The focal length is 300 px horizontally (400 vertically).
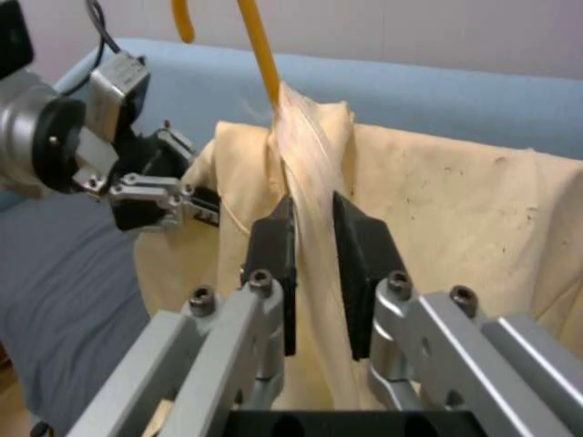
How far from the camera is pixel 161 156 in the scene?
275mm

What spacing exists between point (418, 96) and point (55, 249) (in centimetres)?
98.4

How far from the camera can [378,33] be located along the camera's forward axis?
0.659 metres

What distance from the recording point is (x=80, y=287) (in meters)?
0.736

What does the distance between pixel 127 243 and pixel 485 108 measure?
2.842 feet

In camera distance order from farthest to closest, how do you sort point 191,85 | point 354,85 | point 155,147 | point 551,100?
point 191,85 > point 354,85 > point 551,100 > point 155,147

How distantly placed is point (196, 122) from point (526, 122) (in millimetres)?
815

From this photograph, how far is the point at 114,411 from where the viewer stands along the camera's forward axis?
0.059 metres

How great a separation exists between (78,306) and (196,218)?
630mm

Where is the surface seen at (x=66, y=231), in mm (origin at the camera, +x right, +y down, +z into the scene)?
(-673, 27, 882)

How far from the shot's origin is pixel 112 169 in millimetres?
251

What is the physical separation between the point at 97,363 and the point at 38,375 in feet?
0.466

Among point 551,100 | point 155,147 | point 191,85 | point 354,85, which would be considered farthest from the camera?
point 191,85

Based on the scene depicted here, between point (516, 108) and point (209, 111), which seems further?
point (209, 111)

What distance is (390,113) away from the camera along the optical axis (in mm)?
592

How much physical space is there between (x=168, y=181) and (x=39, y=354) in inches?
25.48

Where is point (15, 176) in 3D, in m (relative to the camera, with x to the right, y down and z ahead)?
(-0.252, -0.030, 0.269)

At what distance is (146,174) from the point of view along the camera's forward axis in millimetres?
265

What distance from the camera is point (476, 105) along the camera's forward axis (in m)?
0.512

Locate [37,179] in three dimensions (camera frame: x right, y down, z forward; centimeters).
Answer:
(-23.0, -2.7, 26.8)

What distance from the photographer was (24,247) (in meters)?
0.863

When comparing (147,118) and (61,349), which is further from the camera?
(147,118)
